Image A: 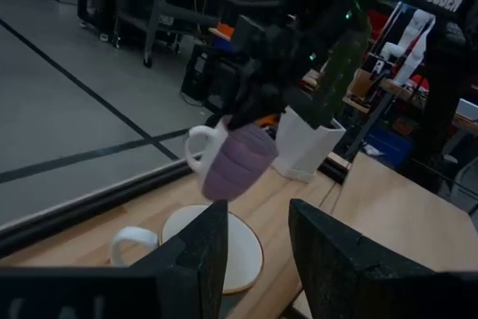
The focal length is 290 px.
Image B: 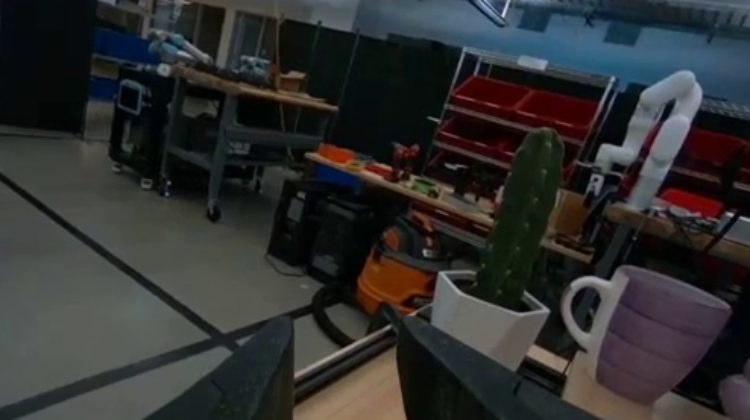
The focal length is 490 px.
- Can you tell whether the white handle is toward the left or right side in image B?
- right
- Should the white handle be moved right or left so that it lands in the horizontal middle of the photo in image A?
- right
